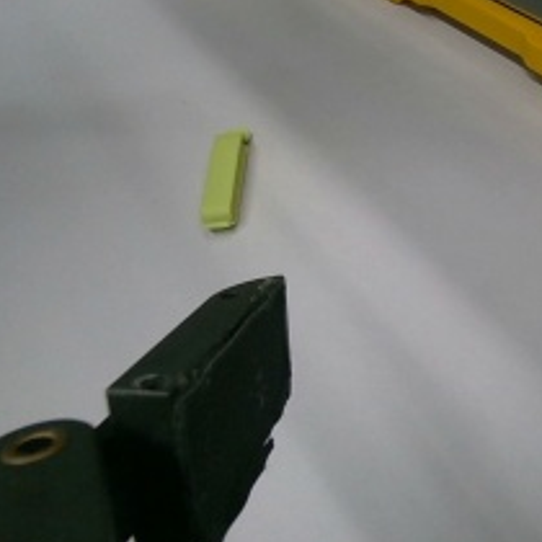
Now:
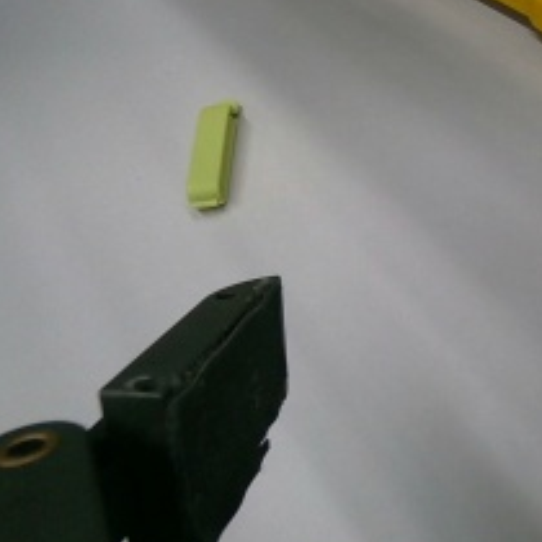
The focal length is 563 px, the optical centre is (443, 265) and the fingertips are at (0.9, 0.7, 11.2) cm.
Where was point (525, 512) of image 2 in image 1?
[515, 511]
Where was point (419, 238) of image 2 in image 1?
[416, 258]
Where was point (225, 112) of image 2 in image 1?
[238, 139]
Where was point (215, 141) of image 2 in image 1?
[227, 167]
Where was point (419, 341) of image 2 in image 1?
[416, 352]
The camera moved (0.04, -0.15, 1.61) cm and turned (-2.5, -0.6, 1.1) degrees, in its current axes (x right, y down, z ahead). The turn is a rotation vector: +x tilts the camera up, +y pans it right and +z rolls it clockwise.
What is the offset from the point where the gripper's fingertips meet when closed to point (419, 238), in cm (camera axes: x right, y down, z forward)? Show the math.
Match in image 1: (416, 258)
Lens distortion: small
Without the rotation = (416, 258) rotated by (2.5, 0.6, -1.1) degrees = (422, 234)
Parallax in y = 234 - 238 = -4 px, too small to triangulate
Depth by eye ≈ 21.1 cm
Right of the camera = (x - centre x) · depth / focal length = (419 - 443) · 21.1 / 563 = -0.9 cm
Down from the camera = (y - centre y) · depth / focal length = (238 - 265) · 21.1 / 563 = -1.0 cm
From the fingertips = (right, down, depth) - fingertips = (-0.9, -1.0, 21.1) - (0.9, 0.7, 11.2) = (-1.8, -1.7, 9.9) cm
If I closed now, would that point be between the fingertips? no
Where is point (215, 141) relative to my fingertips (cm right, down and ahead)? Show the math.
Match in image 1: (227, 167)
Lens distortion: small
Without the rotation = (227, 167) rotated by (2.5, 0.6, -1.1) degrees = (230, 146)
Parallax in x = 230 - 215 = 15 px
Pixels from centre = 230 - 443 = -213 px
Depth = (focal length · move right - pixels from centre · move ahead) / parallax = (563 · 0.04 - (-213) · 1.61) / 15 = (22.52 - (-342.93)) / 15 = 365.45 / 15 = 24.4 cm
Right of the camera = (x - centre x) · depth / focal length = (215 - 443) · 24.4 / 563 = -9.9 cm
Down from the camera = (y - centre y) · depth / focal length = (141 - 265) · 24.4 / 563 = -5.4 cm
From the fingertips = (right, down, depth) - fingertips = (-9.9, -5.4, 24.4) - (0.9, 0.7, 11.2) = (-10.8, -6.1, 13.2) cm
If I closed now, would that point be between the fingertips? no
